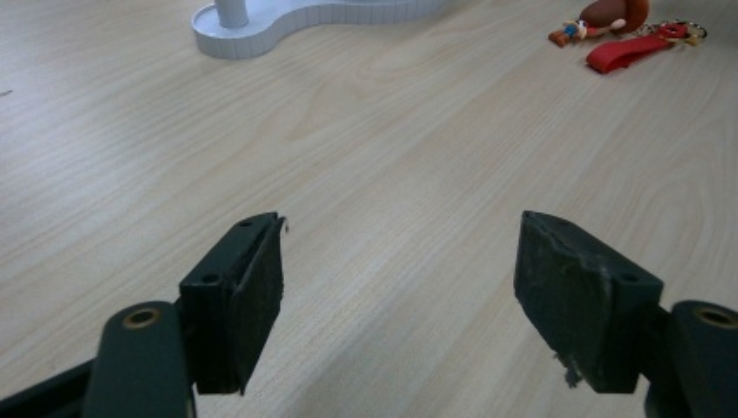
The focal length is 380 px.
Depth ordering question: the keychain at pixel column 623, row 47 in front of pixel column 543, row 394 relative to the camera? True or false? false
Which of pixel column 566, row 68 and pixel column 265, row 328 is at the greater distance from the camera? pixel column 566, row 68
What's the distance from my viewpoint to pixel column 467, row 154? 21.6 centimeters
Which lies at the greater depth: pixel column 242, row 232 or pixel column 51, row 133? pixel column 51, row 133
Pixel column 470, row 385 is how far from the camera? 13.9 centimeters
